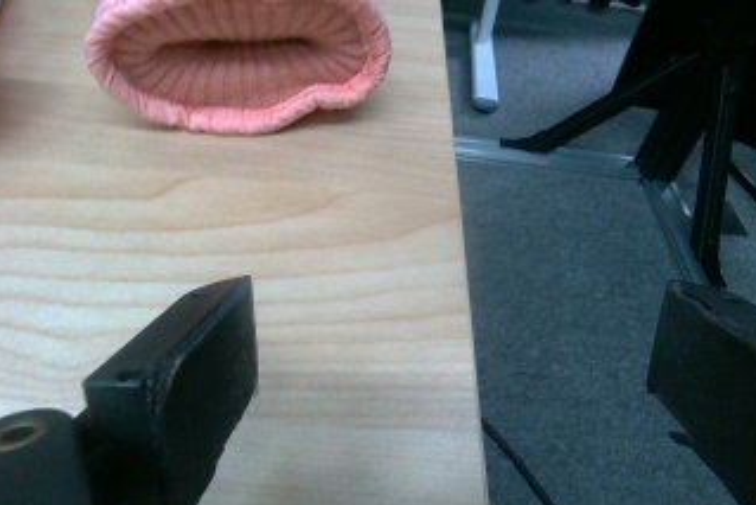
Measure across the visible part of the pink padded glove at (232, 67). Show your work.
Real size ≈ 9.6 cm
Opposite edges: (91, 67), (385, 67)
Apparent size = 385 - 91 = 294 px
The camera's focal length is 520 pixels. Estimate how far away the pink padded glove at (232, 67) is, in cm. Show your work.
Distance = focal length × real size / apparent size = 520 × 9.6 / 294 = 17.0 cm
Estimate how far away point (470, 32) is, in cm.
164.4
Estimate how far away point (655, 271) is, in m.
1.061
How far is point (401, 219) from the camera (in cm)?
17.1
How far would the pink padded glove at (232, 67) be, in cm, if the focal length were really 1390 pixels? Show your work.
Distance = focal length × real size / apparent size = 1390 × 9.6 / 294 = 45.4 cm
